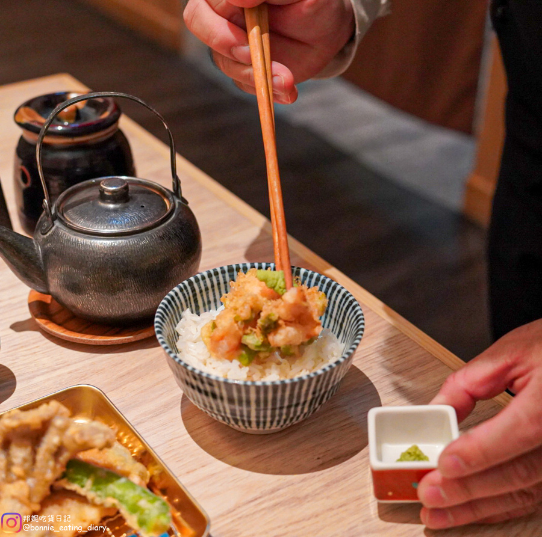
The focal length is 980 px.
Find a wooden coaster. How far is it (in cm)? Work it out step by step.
Location: (80, 326)
Edges: (28, 308), (153, 335)
Size in pixels = √((153 - 28)² + (335 - 308)²) = 128 px
Physical size ≈ 8.4 cm
Distance from the camera = focal length × physical size / size in pixels = 980 × 8.4 / 128 = 64.3 cm
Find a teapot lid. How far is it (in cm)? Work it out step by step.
Location: (114, 206)
Edges: (55, 208), (174, 202)
Size in pixels = √((174 - 55)² + (208 - 202)²) = 119 px
Physical size ≈ 7.6 cm
Distance from the camera = focal length × physical size / size in pixels = 980 × 7.6 / 119 = 62.6 cm
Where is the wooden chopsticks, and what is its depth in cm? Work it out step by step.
Location: (268, 128)
Edges: (256, 6), (288, 287)
Size in pixels = √((288 - 256)² + (287 - 6)²) = 283 px
Physical size ≈ 17.9 cm
Distance from the camera = focal length × physical size / size in pixels = 980 × 17.9 / 283 = 62.0 cm
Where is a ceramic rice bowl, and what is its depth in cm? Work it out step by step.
Location: (257, 394)
Edges: (159, 342), (349, 365)
Size in pixels = √((349 - 159)² + (365 - 342)²) = 191 px
Physical size ≈ 10.6 cm
Distance from the camera = focal length × physical size / size in pixels = 980 × 10.6 / 191 = 54.4 cm
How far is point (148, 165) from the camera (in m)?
0.85
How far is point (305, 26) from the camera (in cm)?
70.4
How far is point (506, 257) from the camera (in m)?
0.79
